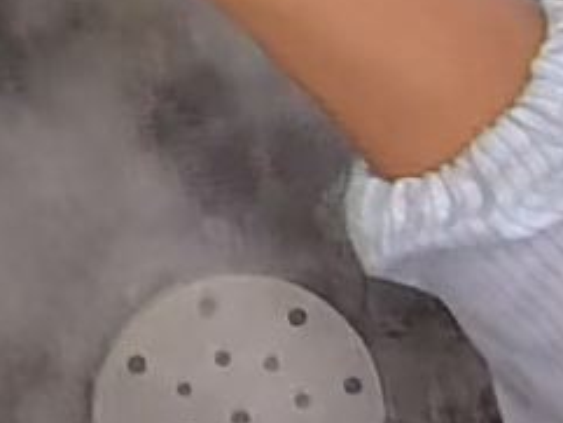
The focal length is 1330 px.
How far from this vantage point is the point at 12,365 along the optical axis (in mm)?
666

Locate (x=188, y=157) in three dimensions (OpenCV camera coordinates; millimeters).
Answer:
(-47, -27, 667)

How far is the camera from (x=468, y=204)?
0.337 m

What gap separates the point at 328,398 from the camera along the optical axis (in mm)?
681

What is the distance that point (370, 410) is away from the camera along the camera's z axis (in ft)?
2.241

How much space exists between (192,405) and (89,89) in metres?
0.168

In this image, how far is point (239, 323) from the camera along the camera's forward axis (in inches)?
26.59

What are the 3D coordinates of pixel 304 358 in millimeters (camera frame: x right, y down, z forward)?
(12, 75, 679)

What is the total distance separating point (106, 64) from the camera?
659 millimetres

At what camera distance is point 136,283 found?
66.9cm

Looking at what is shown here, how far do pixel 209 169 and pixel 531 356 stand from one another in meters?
0.326

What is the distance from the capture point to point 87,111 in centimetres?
65.8

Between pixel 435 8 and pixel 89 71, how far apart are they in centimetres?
35.5

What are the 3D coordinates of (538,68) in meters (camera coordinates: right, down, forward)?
(0.067, -0.037, 0.344)

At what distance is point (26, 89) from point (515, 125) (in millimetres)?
369

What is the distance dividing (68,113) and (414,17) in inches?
14.00

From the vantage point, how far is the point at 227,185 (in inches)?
26.42

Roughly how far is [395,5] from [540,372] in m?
0.112
